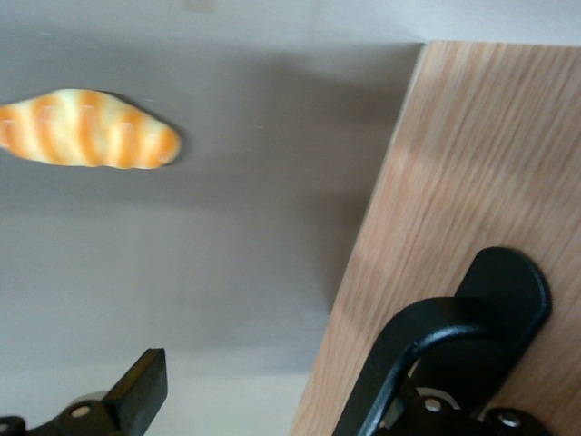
Q1. How should I move, left or right, to get my gripper in line with the handle near (508, 287)?
A1. Right

Q2. Give the up/down error between the gripper's forward axis and the handle near (508, 287), measured in the wrist camera view.
A2. 1.5 inches up

